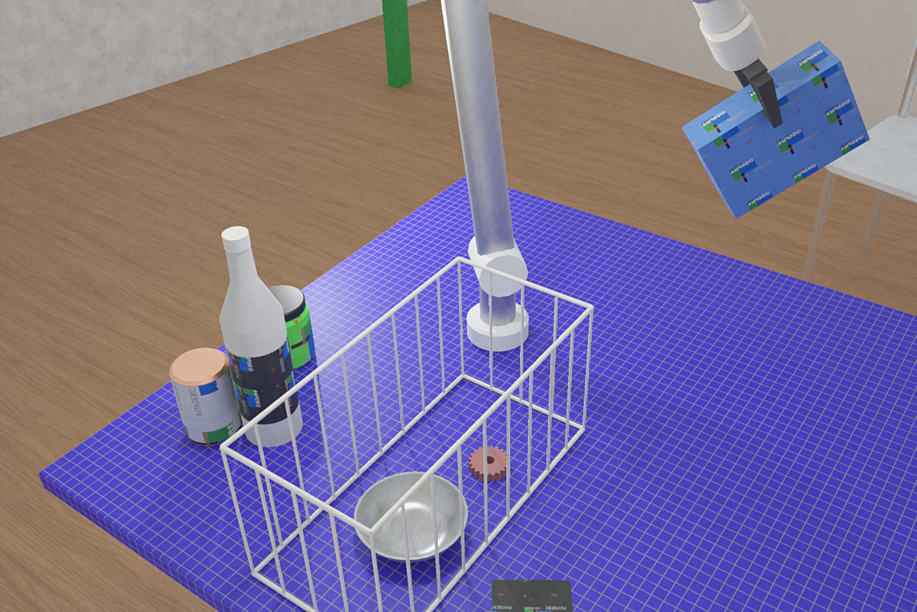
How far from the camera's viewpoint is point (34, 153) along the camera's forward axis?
365.8cm

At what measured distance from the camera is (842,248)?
115.65 inches

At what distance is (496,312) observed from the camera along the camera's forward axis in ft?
4.316

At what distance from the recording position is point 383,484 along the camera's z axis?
3.608ft

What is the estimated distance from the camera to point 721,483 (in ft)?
3.681

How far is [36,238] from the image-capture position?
313.0cm

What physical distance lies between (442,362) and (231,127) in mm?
2846

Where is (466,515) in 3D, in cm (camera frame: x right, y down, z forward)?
(0.9, 23.9, 105.2)

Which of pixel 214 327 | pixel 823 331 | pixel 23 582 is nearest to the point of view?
pixel 823 331

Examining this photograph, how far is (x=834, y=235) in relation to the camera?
9.843 feet

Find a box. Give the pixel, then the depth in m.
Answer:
[788,148], 1.255 m

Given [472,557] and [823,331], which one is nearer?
[472,557]

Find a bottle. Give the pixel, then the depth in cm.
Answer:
(257, 345), 109.8 cm

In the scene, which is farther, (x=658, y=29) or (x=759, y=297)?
(x=658, y=29)

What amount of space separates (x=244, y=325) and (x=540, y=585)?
448mm

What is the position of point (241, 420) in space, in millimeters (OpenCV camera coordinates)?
(-288, 152, 1226)

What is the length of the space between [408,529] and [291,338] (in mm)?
347

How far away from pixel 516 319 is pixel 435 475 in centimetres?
32.0

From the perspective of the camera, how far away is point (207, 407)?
45.57 inches
